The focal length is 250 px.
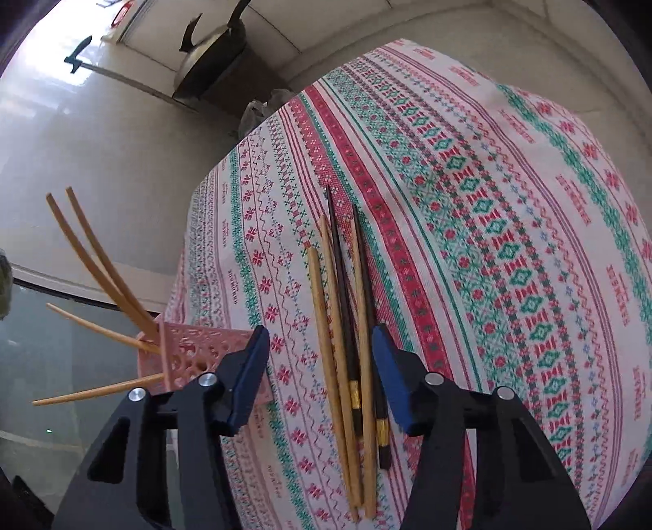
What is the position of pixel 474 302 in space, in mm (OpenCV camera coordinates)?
(92, 20, 132)

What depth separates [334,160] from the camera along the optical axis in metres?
0.212

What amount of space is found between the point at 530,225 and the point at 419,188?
0.274 ft

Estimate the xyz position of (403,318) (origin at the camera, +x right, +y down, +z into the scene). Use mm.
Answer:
(53, 32, 156)

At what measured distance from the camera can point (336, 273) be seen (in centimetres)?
19.1

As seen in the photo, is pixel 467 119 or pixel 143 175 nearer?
pixel 467 119

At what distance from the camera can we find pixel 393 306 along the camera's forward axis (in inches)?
6.34

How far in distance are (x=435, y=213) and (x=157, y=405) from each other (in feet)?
0.604

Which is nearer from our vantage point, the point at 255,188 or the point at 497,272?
the point at 497,272

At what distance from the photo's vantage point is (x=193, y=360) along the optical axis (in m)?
0.156

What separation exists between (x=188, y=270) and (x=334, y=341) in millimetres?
281

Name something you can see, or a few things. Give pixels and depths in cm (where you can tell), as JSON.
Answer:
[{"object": "basket", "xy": [196, 355], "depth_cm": 16.0}, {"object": "tiled floor", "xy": [102, 163]}]

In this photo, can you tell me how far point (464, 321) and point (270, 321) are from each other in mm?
163

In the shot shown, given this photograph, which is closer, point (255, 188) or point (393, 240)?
point (393, 240)

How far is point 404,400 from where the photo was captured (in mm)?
71

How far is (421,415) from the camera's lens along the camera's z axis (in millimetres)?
63

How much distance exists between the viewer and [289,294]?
0.216 metres

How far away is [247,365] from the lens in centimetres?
8.6
